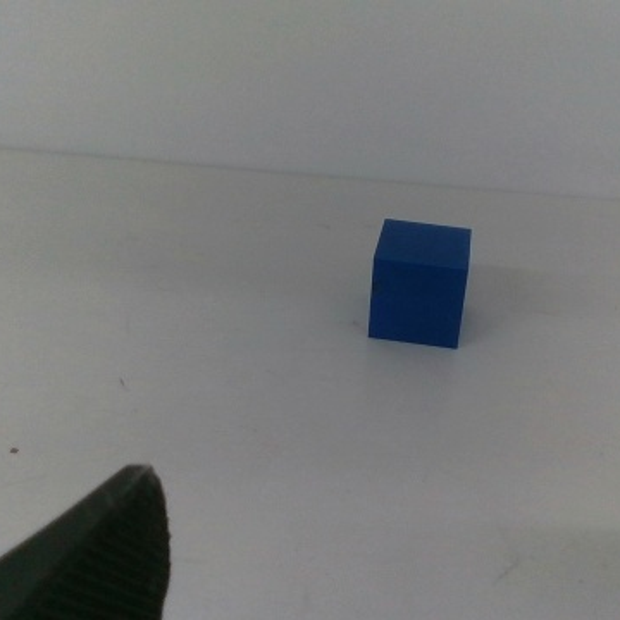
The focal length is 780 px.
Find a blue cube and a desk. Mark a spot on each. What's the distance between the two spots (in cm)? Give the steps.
Blue cube: pixel (421, 283), depth ≈ 42.1 cm
Desk: pixel (74, 310), depth ≈ 44.3 cm
Gap in the image plane ≈ 19.5 cm
Depth gap = 44.3 - 42.1 = 2.2 cm
Straight-line distance = sqrt(gap in the image plane^2 + depth gap^2) = sqrt(19.5^2 + 2.2^2) = 19.6 cm
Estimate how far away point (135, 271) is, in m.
0.487
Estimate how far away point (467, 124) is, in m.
0.625
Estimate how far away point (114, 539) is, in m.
0.094
